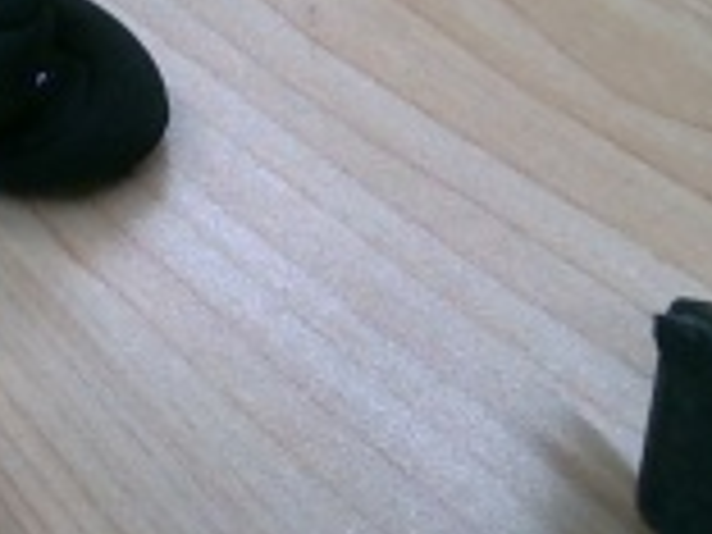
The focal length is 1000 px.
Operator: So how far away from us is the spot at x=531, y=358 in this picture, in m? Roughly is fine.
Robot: I'd say 0.12 m.
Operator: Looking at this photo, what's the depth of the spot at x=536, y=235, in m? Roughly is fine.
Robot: It's 0.12 m away.
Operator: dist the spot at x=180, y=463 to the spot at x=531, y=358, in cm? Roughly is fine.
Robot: My estimate is 4 cm.
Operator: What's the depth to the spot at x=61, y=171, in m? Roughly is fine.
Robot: Maybe 0.11 m.
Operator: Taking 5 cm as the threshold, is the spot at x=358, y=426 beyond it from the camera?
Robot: Yes.
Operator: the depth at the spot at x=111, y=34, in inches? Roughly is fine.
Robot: It's about 5 in away.
